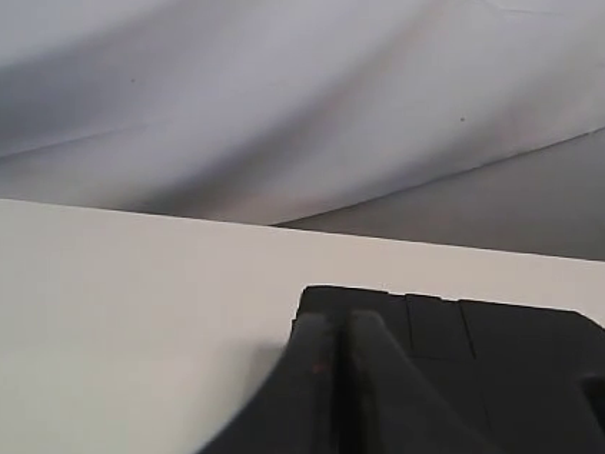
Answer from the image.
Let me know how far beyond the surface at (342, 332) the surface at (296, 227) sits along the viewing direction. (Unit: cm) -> 91.7 cm
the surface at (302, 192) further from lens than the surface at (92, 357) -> yes
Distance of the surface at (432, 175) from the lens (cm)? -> 99.2 cm
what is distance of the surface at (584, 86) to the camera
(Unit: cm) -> 94.3 cm
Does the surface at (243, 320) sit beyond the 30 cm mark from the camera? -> yes
